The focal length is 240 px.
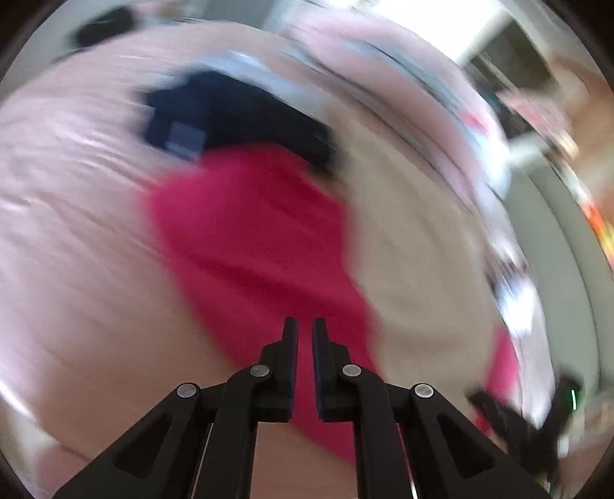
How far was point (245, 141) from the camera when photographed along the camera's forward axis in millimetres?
237

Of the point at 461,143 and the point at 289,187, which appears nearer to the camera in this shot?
the point at 289,187

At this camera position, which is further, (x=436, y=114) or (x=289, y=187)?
(x=436, y=114)

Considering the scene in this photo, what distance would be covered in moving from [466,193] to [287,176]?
30.85 inches

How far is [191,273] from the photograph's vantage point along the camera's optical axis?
7.00 inches

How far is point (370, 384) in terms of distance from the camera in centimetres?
7.0

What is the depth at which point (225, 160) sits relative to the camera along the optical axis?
22.4cm

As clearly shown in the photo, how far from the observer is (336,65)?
1.686ft

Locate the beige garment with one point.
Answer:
(418, 250)

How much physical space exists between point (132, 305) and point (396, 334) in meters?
0.280

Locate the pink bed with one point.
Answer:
(77,238)

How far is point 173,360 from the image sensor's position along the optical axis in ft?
0.478

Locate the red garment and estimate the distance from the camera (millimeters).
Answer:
[253,238], 211 millimeters

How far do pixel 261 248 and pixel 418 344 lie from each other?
237 mm

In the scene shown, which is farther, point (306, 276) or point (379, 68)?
point (379, 68)

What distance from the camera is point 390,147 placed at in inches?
21.58

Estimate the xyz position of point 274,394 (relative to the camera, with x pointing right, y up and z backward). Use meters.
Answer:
(-0.010, -0.044, -0.071)

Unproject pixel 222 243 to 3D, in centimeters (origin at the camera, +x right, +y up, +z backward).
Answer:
(-6.9, 1.7, -19.5)

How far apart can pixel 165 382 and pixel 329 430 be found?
5.59 inches

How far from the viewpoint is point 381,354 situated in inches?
9.46
